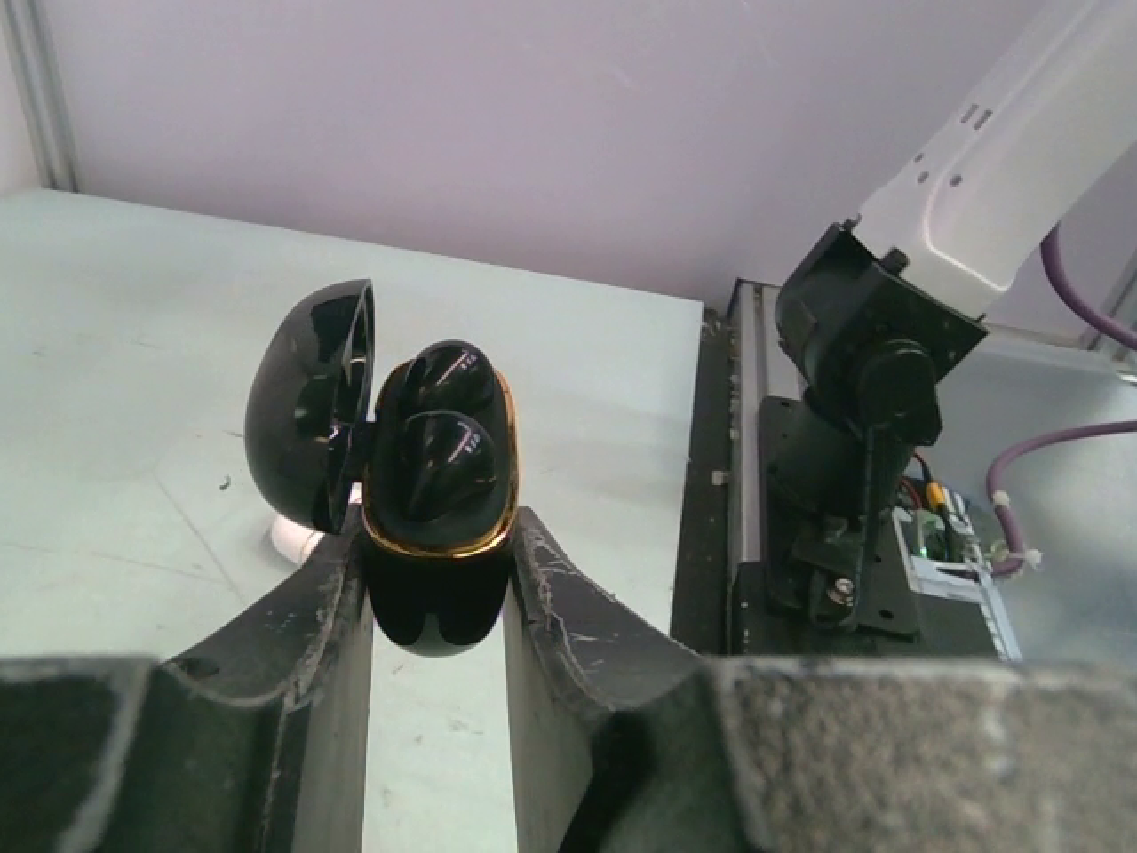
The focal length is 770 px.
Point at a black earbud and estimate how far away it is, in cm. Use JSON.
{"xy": [446, 454], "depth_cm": 10.6}
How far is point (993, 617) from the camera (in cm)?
37.9
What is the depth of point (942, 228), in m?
0.322
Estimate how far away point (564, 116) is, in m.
0.670
